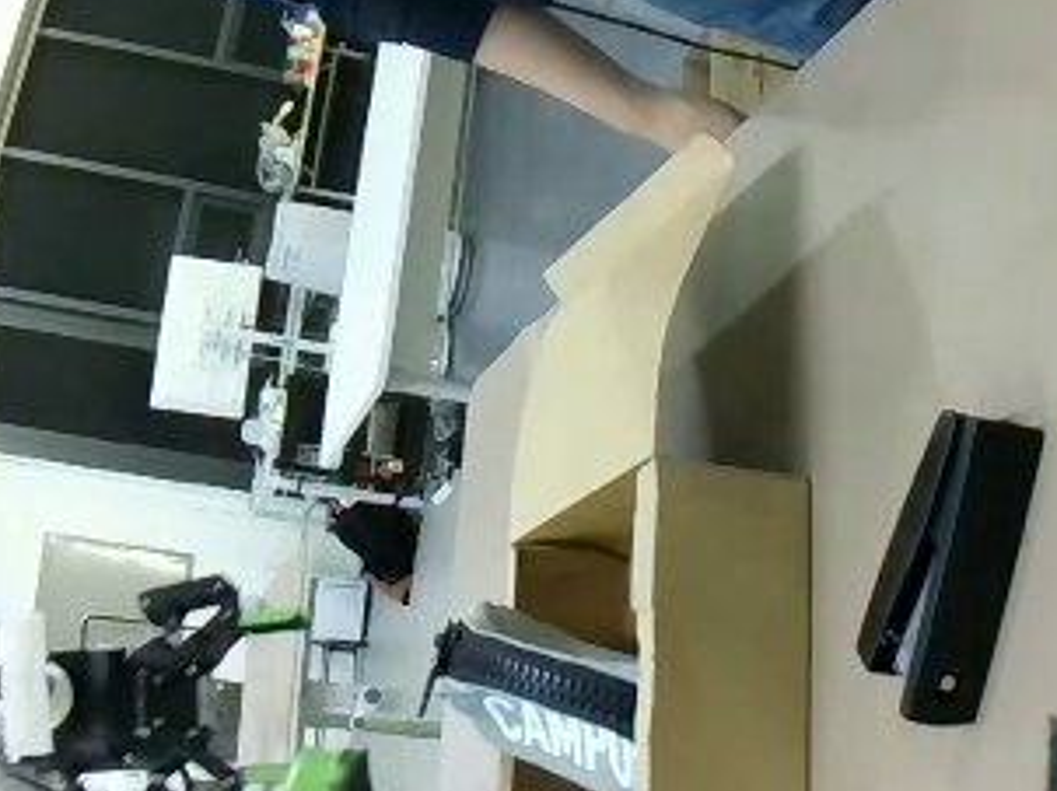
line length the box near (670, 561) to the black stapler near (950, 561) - 6.5 inches
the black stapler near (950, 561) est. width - 2.1 inches
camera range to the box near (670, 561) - 23.3 inches
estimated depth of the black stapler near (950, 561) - 18.3 inches
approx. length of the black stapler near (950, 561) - 4.6 inches
